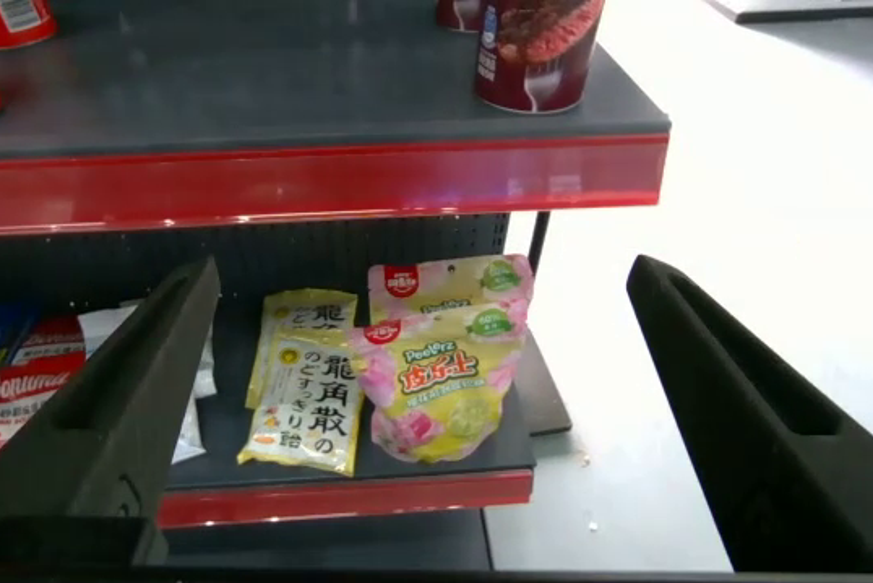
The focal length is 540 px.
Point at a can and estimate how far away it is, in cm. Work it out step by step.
Location: (537, 38)
Edges: (477, 56), (591, 56)
Size in the image = 591 - 477 = 114 px
Actual size: about 6.2 cm
Distance = focal length * actual size / size in the image = 540 * 6.2 / 114 = 29.4 cm
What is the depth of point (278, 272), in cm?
78.3
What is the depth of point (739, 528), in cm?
8.6
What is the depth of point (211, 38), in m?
0.419
